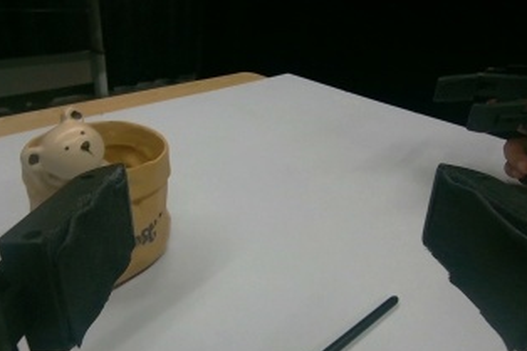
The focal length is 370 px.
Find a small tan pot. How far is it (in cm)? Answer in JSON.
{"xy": [136, 145], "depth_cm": 23.7}
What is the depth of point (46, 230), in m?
0.07
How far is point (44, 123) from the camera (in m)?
0.44
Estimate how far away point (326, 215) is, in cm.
31.4
